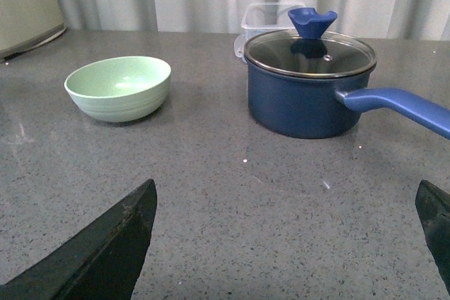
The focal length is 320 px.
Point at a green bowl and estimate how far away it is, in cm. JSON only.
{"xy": [112, 89], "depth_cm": 46.7}
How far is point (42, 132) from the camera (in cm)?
40.2
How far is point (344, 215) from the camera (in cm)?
28.7
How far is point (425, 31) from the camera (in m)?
0.76
